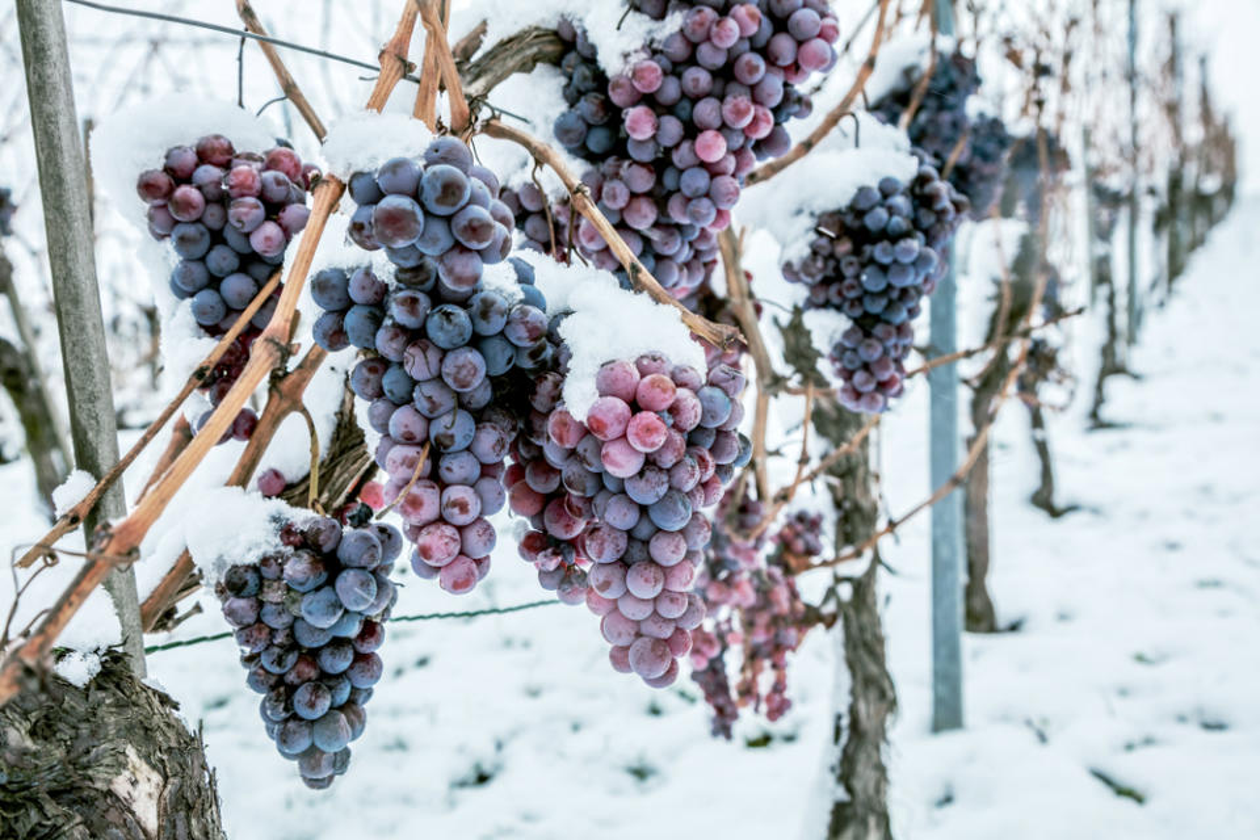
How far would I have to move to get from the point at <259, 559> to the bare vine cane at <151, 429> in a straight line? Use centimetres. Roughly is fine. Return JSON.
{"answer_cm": 6}
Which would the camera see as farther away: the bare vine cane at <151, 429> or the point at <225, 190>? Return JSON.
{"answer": "point at <225, 190>"}
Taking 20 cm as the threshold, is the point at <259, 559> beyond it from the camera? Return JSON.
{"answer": true}
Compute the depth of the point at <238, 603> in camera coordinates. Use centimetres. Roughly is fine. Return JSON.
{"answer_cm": 41}
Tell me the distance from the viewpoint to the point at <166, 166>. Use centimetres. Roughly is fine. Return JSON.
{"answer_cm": 47}
